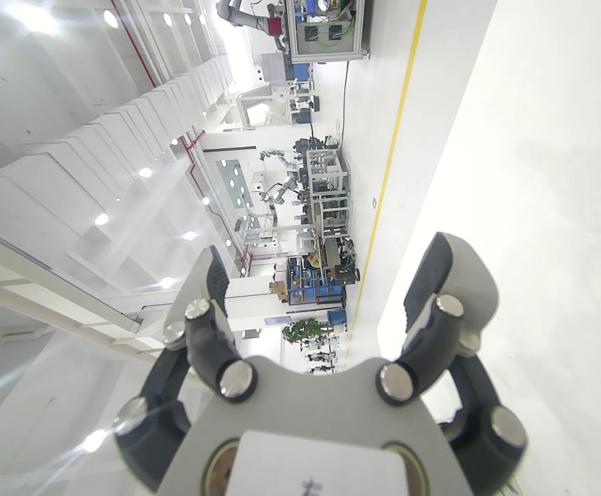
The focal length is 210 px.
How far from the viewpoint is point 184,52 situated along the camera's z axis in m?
5.226

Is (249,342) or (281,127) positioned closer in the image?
(281,127)

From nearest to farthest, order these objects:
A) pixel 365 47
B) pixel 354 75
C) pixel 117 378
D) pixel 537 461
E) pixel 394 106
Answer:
1. pixel 537 461
2. pixel 394 106
3. pixel 365 47
4. pixel 354 75
5. pixel 117 378

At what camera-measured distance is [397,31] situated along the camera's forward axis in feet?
5.738

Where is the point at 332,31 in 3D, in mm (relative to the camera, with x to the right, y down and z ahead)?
(150, -2181, 2281)

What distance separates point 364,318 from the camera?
12.344 feet

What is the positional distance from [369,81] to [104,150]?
402.1 cm

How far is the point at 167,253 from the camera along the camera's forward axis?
519.5cm

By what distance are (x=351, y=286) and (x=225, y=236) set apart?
15.677ft

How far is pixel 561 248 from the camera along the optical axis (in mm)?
192

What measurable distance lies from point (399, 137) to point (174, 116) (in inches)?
196.32

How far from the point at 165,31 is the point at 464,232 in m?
7.582

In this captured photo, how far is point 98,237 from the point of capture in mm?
3803

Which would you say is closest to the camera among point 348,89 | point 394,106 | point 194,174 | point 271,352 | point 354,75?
point 394,106

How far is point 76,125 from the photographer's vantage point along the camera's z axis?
3498mm

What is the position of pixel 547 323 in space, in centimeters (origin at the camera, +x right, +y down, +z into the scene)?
(22.9, 9.1, 20.9)

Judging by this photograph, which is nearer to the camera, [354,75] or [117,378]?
[354,75]

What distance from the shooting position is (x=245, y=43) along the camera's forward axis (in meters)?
5.712

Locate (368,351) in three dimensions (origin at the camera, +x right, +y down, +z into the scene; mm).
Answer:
(869, 2073, 3628)

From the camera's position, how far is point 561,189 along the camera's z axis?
188 millimetres

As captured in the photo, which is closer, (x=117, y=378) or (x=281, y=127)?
(x=117, y=378)

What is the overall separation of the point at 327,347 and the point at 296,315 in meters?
2.012

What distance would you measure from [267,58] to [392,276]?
21.109ft
